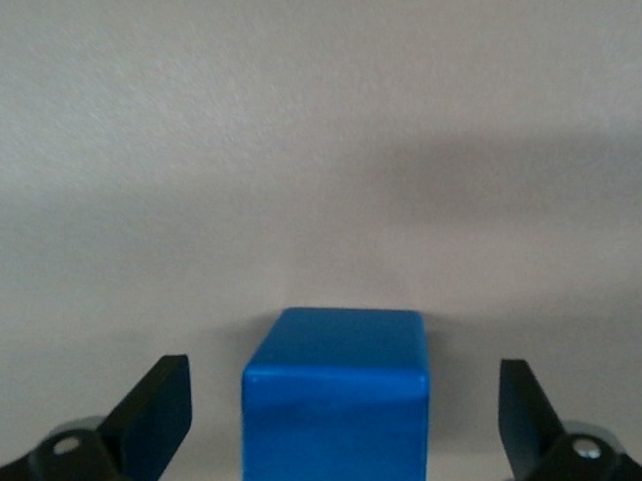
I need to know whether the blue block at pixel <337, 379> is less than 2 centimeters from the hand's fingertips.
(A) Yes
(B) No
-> B
